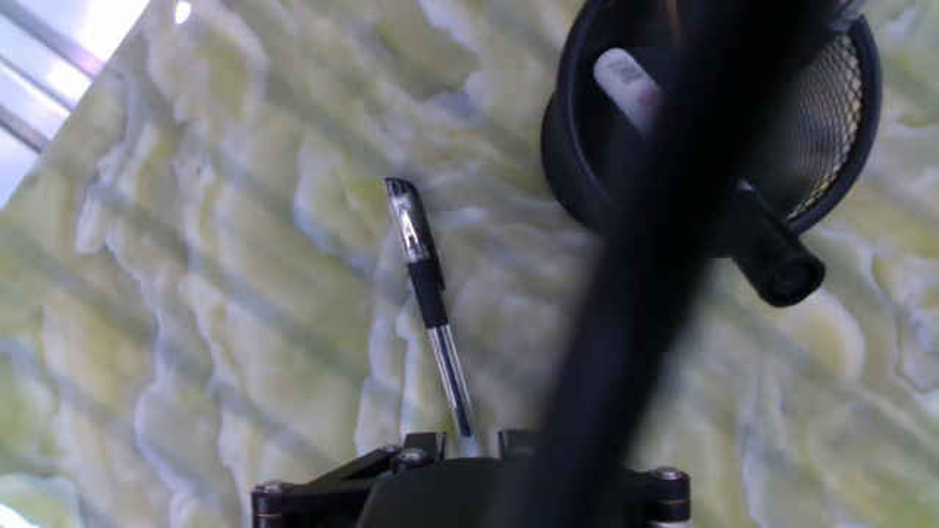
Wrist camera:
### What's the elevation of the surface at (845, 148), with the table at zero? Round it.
0.09 m

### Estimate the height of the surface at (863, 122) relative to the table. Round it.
0.09 m

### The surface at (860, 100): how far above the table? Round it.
0.09 m

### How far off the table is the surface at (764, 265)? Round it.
0.12 m

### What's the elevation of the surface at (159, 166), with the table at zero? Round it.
0.00 m

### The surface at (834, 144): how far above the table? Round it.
0.09 m

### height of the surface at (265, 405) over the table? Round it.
0.00 m

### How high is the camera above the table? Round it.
0.28 m

